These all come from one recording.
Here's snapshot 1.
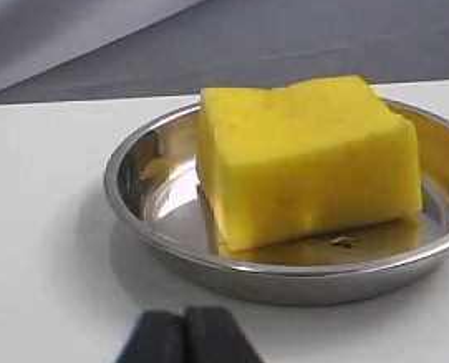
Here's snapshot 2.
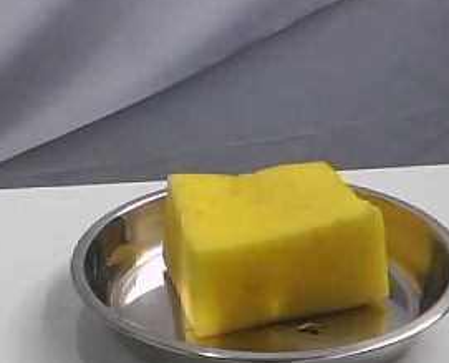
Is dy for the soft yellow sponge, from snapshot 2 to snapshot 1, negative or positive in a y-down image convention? negative
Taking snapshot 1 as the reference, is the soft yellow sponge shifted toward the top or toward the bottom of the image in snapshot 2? toward the bottom
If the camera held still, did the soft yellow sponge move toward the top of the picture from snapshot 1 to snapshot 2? no
